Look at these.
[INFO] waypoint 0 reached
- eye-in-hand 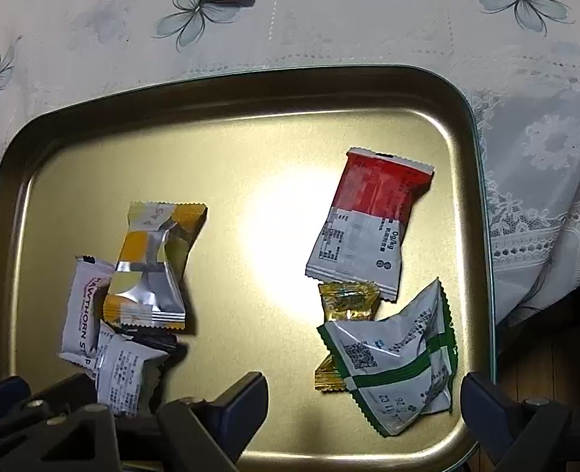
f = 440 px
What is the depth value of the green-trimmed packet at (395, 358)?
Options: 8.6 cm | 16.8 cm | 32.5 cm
16.8 cm
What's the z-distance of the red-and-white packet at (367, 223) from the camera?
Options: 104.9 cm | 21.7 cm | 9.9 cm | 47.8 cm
21.7 cm
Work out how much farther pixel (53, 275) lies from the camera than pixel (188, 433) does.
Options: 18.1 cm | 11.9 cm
18.1 cm
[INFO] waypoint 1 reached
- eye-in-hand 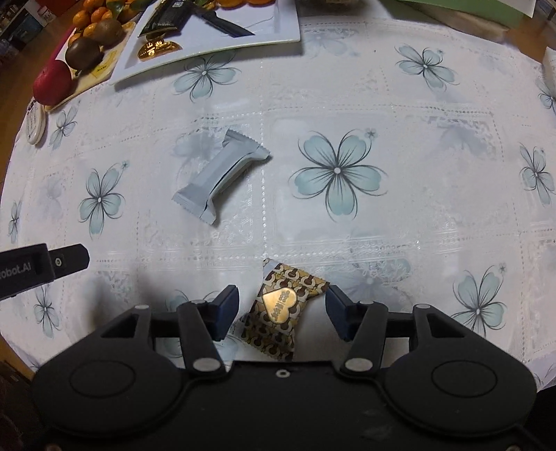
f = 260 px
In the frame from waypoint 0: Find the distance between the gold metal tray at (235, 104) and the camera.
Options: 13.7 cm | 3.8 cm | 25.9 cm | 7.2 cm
25.9 cm
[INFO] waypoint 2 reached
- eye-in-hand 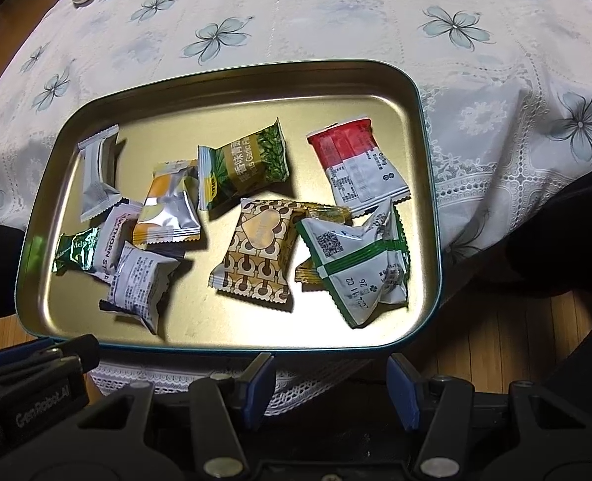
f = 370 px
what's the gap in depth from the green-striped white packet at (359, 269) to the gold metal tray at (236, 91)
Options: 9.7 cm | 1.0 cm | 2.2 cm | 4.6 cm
9.7 cm
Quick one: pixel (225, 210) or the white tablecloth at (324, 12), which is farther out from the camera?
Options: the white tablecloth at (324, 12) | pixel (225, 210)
the white tablecloth at (324, 12)
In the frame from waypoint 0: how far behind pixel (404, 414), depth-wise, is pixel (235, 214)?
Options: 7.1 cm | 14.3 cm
7.1 cm
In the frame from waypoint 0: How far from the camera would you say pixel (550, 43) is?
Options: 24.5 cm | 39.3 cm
24.5 cm
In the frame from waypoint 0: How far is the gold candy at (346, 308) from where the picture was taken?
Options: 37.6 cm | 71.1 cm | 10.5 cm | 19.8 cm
19.8 cm
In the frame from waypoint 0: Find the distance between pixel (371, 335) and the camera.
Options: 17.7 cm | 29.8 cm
17.7 cm
